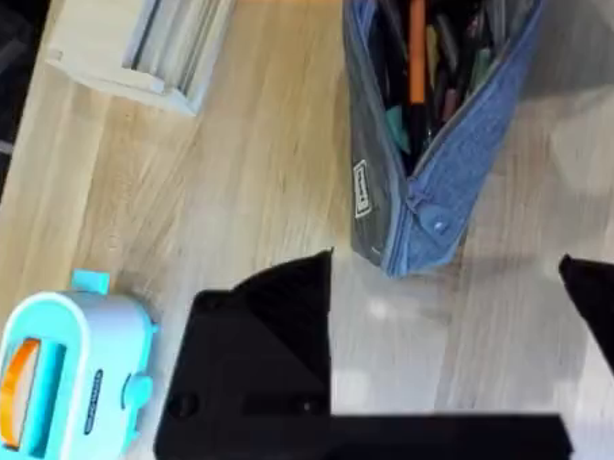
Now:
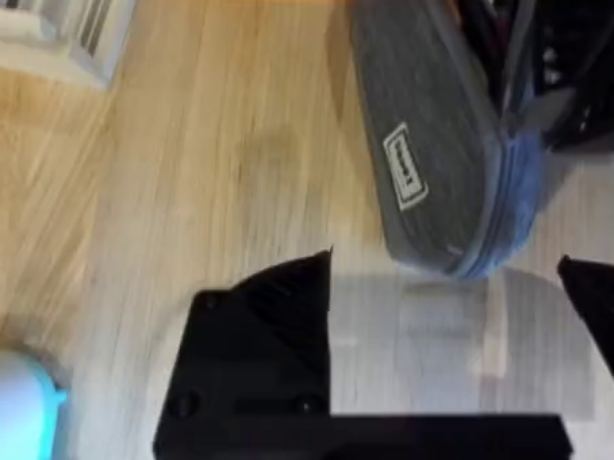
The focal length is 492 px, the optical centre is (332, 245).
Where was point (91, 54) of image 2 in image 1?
[185, 95]
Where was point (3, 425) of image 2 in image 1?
[120, 341]
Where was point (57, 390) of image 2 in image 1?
[152, 324]
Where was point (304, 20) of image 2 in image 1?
[339, 71]
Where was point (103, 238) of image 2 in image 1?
[187, 224]
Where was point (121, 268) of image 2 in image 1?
[197, 245]
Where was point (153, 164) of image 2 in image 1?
[224, 173]
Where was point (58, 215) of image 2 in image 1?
[158, 205]
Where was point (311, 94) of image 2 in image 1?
[339, 127]
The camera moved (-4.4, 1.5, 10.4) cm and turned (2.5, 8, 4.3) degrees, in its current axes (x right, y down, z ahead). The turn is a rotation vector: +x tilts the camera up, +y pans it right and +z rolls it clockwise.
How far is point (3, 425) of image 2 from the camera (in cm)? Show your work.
Same point in image 1: (120, 341)
Lens distortion: small
With the camera's turn undone = (120, 341) rotated by (-2.5, -8, -4.3) degrees = (40, 391)
Parallax in x = 40 − 3 = 37 px
Pixels from centre = 40 − 332 = -292 px
Depth = (focal length × move right − pixels from centre × move ahead) / parallax = (492 × (-4.4) − (-292) × 10.4) / 37 = (-2164.8 − (-3036.8)) / 37 = 872 / 37 = 23.6 cm
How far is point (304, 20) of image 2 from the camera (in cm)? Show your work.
Same point in image 1: (339, 71)
Lens distortion: small
With the camera's turn undone = (339, 71) rotated by (-2.5, -8, -4.3) degrees = (258, 96)
Parallax in y = 96 − 20 = 76 px
Pixels from centre = 96 − 245 = -149 px
Depth = (focal length × move down − pixels from centre × move ahead) / parallax = (492 × 1.5 − (-149) × 10.4) / 76 = (738 − (-1549.6)) / 76 = 2287.6 / 76 = 30.1 cm
